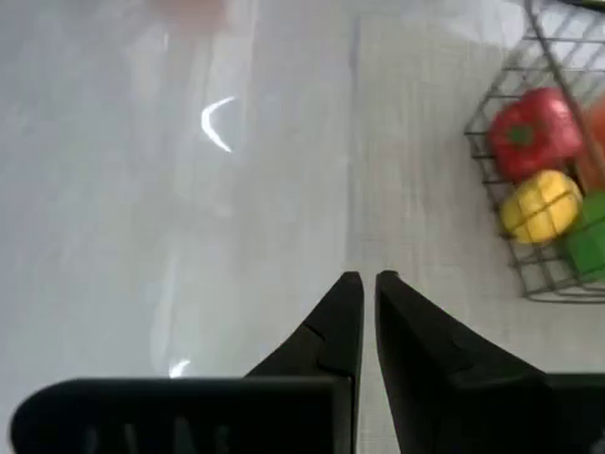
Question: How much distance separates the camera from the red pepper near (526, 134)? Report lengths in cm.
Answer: 31.7

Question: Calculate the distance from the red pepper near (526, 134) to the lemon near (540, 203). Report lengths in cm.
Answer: 6.0

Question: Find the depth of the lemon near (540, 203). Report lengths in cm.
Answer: 30.0

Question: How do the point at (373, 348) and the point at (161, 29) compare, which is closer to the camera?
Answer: point at (373, 348)

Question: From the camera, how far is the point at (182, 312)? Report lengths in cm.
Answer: 27.2

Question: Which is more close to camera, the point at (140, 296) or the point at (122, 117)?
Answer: point at (140, 296)

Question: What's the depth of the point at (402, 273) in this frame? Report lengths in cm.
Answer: 30.7

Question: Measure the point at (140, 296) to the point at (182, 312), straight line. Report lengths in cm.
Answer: 2.8

